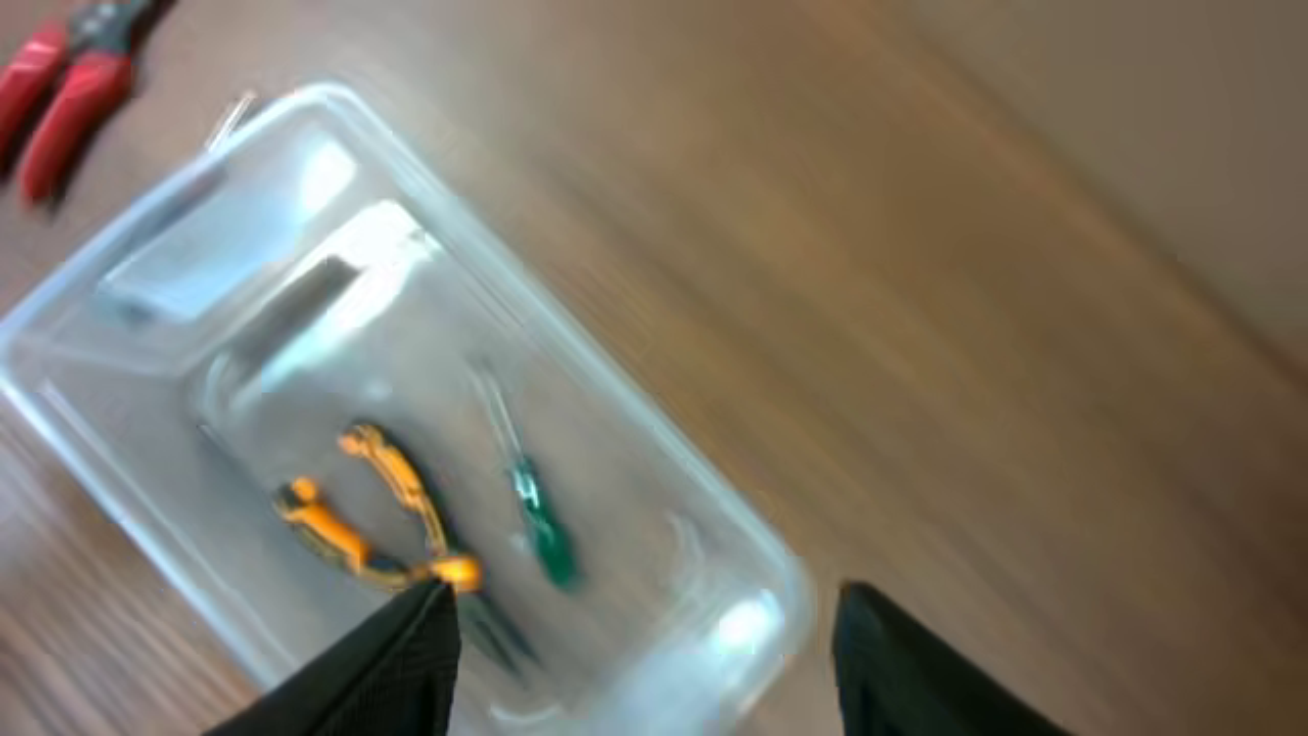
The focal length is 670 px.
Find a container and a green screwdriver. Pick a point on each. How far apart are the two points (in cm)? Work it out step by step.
Container: pixel (293, 299), depth ≈ 38.5 cm
Green screwdriver: pixel (546, 532), depth ≈ 37.7 cm
Offset across the image ≈ 20.0 cm
Depth offset = 38.5 − 37.7 = 0.8 cm
Straight-line distance = √(offset across the image² + depth offset²) = √(20.0² + 0.8²) = 20.0 cm
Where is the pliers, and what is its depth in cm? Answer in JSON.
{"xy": [84, 43], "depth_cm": 38.6}
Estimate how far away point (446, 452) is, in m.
0.380
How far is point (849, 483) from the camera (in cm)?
40.0
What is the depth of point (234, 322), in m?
0.380
